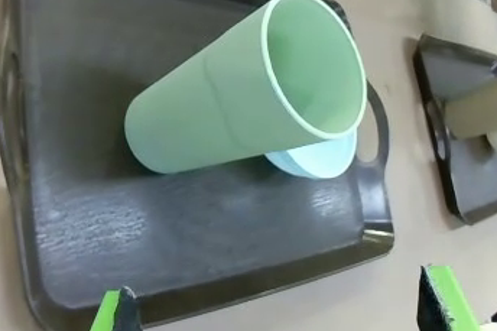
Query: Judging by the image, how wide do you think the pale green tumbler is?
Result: Roughly 0.071 m
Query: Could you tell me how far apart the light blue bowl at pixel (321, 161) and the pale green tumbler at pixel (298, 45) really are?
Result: Roughly 0.135 m
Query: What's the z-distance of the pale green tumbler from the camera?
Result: Roughly 0.330 m
